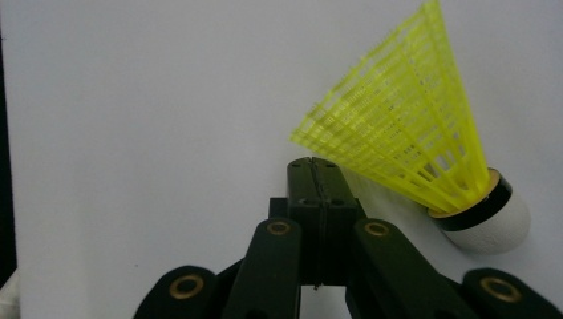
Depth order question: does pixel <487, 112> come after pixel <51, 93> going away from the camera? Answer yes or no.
no
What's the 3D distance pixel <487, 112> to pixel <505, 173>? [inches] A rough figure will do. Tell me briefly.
It comes to 1 inch.
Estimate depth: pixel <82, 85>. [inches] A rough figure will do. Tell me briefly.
6 inches, roughly.
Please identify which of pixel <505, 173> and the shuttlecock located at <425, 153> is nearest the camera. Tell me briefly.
The shuttlecock located at <425, 153> is closer to the camera.
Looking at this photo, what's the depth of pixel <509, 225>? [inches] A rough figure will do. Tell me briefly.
Approximately 4 inches.
